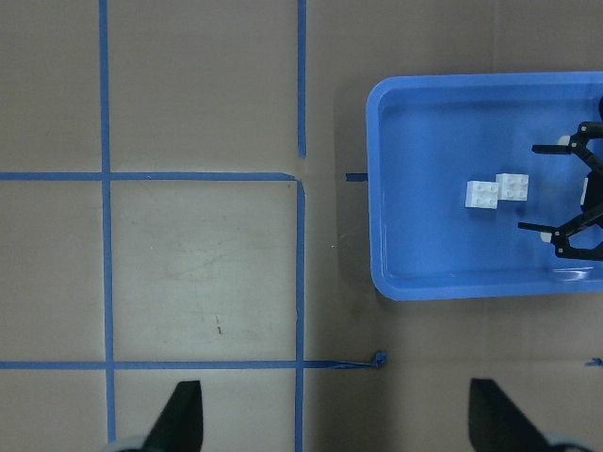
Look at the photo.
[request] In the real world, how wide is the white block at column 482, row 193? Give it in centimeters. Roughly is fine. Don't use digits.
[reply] Four centimetres.
